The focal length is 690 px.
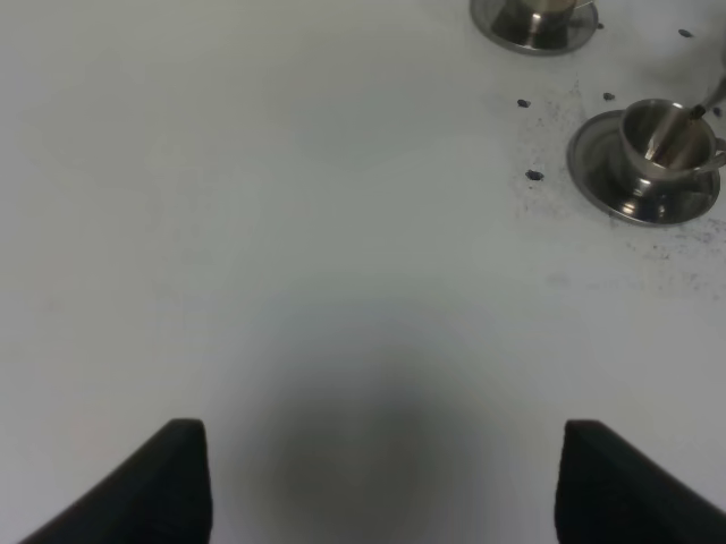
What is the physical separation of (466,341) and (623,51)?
0.894 feet

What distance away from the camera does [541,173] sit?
44.0 centimetres

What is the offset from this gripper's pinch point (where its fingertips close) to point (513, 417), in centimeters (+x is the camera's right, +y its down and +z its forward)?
(7.0, 4.2, 22.8)

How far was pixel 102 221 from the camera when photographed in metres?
0.401

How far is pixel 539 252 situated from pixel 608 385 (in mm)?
88

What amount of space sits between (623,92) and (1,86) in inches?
16.44

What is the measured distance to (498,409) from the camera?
1.161 ft

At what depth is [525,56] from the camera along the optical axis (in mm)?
497

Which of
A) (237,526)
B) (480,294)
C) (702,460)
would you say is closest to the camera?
(237,526)

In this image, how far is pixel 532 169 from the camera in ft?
1.448

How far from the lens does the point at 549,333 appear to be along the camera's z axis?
1.245 feet

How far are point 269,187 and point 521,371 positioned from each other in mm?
185

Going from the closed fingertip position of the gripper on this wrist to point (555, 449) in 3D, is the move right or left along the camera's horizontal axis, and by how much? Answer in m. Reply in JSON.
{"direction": "right", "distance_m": 0.025}

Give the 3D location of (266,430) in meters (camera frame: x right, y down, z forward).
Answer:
(-0.051, 0.076, 0.341)

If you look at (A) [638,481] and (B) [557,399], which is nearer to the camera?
(A) [638,481]

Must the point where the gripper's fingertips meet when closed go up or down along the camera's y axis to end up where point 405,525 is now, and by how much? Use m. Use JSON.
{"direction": "down", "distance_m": 0.085}

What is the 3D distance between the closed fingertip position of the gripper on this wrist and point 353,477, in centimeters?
21.8

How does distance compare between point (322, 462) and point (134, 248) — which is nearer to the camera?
point (322, 462)

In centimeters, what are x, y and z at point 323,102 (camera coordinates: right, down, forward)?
(-3.1, -11.7, 46.3)

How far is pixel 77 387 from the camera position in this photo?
34.7 cm

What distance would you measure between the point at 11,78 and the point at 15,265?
0.151m

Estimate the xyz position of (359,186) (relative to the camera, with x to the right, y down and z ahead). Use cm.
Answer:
(-0.6, -5.6, 42.7)

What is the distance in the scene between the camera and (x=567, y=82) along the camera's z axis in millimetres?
485

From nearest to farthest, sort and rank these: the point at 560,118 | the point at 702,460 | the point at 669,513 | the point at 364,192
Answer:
the point at 669,513 < the point at 702,460 < the point at 364,192 < the point at 560,118

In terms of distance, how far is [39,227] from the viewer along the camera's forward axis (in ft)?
1.302

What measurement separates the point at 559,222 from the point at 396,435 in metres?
0.170

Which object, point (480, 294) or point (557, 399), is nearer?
point (557, 399)
